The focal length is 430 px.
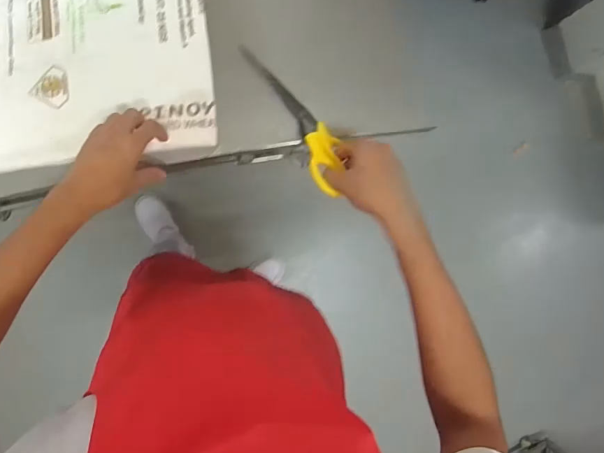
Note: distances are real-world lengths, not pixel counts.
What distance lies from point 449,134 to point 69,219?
57.28 inches

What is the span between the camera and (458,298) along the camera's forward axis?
416 millimetres

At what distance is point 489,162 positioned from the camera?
1586mm

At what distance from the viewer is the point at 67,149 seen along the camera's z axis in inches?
20.22

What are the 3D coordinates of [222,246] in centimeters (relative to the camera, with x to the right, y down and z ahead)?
(-25.5, 6.3, 136.8)

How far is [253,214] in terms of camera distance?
4.603 feet

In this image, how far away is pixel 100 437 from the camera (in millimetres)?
210

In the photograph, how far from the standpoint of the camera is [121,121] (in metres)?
0.45

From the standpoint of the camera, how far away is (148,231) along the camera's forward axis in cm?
138.7

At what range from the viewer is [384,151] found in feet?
1.57

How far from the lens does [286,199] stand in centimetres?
147.2

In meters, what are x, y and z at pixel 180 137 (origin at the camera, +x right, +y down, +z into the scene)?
(-0.150, -0.113, 0.519)

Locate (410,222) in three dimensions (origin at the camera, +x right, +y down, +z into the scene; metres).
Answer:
(0.113, -0.005, 0.434)
